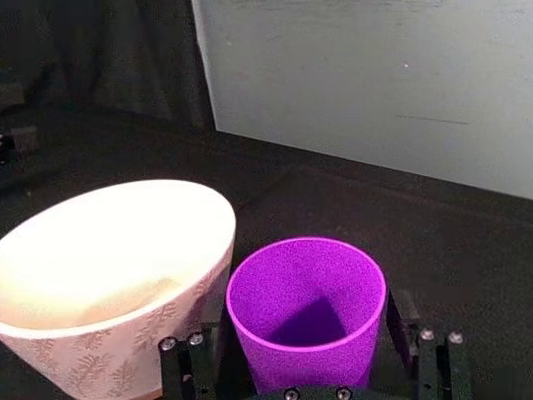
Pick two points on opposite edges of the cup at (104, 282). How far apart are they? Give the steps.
Actual span ≈ 12.8 cm
Edge pixels: (37, 369), (184, 181)
Span in pixels = √((184 − 37)² + (369 − 181)²) = 239 px
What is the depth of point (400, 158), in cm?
74.4
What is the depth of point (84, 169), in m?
0.491
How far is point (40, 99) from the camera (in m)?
0.770
